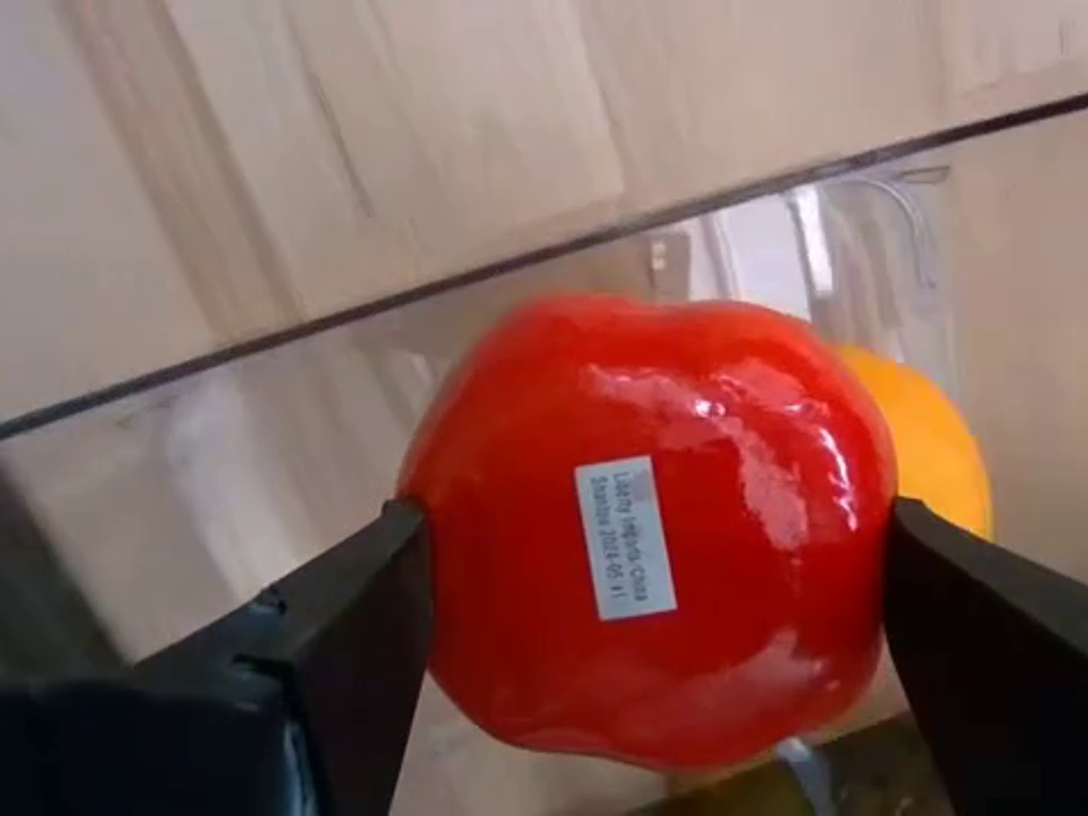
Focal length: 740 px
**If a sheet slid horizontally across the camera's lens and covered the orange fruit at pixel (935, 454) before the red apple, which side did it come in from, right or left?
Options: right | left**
right

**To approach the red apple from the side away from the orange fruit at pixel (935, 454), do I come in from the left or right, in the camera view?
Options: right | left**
left

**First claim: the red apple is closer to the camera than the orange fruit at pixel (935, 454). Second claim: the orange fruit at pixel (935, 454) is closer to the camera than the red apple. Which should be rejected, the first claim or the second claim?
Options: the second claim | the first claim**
the second claim

